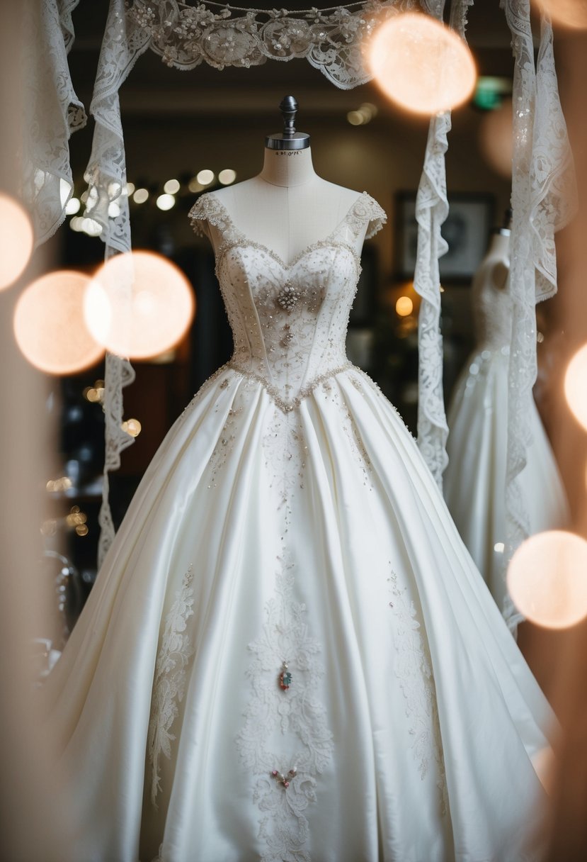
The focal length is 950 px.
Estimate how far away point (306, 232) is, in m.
2.290
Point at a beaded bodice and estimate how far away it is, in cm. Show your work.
Pixel: (289, 298)
Edge pixels: (286, 406), (289, 261)
Size in the image = √((289 − 286)² + (406 − 261)²) = 145 px
True size ≈ 34.5 cm
Depth = focal length × true size ÷ size in the image = 950 × 34.5 ÷ 145 = 226.0 cm
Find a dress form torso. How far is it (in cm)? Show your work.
Pixel: (286, 204)
Edge pixels: (226, 208), (360, 196)
Size in the image = √((360 − 226)² + (208 − 196)²) = 135 px
True size ≈ 32.9 cm
Depth = focal length × true size ÷ size in the image = 950 × 32.9 ÷ 135 = 231.5 cm
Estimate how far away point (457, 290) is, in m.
3.391
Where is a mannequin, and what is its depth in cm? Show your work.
Pixel: (492, 434)
Edge pixels: (506, 214), (513, 627)
Size in the image = √((513 − 506)² + (627 − 214)²) = 413 px
True size ≈ 129.8 cm
Depth = focal length × true size ÷ size in the image = 950 × 129.8 ÷ 413 = 298.6 cm
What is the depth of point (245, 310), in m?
2.274
